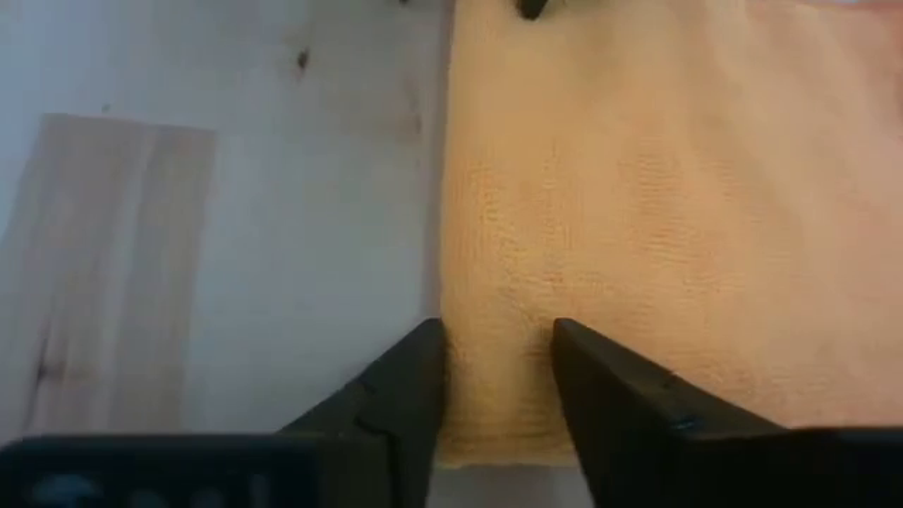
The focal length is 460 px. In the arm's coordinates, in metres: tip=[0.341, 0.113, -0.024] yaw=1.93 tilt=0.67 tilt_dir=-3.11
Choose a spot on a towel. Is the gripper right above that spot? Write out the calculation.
Towel: pixel (672, 185)
Going straight down, the gripper lands at: (498, 334)
Offset right in the picture ≈ 0.052 m
Offset up in the picture ≈ 0.044 m
Picture right, in the arm's axes = (cos(yaw), sin(yaw)) = (cos(1.93), sin(1.93)) = (-0.352, 0.936)
Picture up, in the arm's axes = (-sin(yaw), cos(yaw)) = (-0.936, -0.352)
Move = offset right · picture right + offset up · picture up = 0.052 · (-0.352, 0.936) + 0.044 · (-0.936, -0.352) = (-0.059, 0.033) m
New position = tip + move = (0.341, 0.113) + (-0.059, 0.033) = (0.282, 0.146) m
Length of the move = √((-0.059)² + 0.033²) = 0.068 m
Lined up (within 0.02 m)? 0.068 ≥ 0.02, so no
